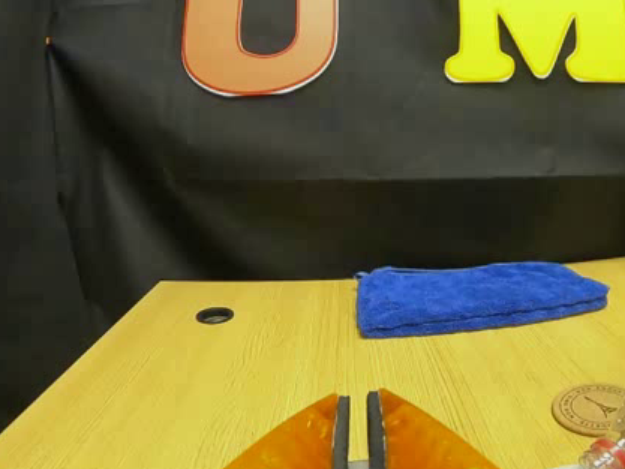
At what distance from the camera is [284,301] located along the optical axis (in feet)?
2.326

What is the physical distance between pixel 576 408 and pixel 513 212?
1.357 ft

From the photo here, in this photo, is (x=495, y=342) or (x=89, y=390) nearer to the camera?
(x=89, y=390)

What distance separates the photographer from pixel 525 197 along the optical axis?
0.699 m

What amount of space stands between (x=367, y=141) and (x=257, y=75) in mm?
222

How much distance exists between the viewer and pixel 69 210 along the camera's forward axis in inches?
31.91

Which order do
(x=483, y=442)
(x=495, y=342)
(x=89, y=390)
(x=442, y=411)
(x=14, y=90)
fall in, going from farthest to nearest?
(x=14, y=90), (x=495, y=342), (x=89, y=390), (x=442, y=411), (x=483, y=442)

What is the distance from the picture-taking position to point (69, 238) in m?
0.820

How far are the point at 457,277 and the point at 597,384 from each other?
11.38 inches

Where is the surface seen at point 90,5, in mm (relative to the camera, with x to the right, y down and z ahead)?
(-426, -468, 728)

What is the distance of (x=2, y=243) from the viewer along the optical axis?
0.700m

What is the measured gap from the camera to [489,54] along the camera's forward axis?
0.665 metres

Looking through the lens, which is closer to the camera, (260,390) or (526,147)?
(260,390)

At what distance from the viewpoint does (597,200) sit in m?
0.677

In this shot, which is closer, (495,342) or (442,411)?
(442,411)

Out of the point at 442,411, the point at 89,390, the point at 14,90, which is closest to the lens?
the point at 442,411

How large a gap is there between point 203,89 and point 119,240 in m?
0.345

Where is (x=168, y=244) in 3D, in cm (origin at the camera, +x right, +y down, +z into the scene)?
(-26.0, 2.4, 83.7)

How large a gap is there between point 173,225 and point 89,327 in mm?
299

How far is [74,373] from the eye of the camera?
48.7 cm

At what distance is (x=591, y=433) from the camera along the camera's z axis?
33.1 cm

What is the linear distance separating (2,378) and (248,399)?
552 millimetres

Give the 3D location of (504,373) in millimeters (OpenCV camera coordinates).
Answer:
(199, 172, 461)
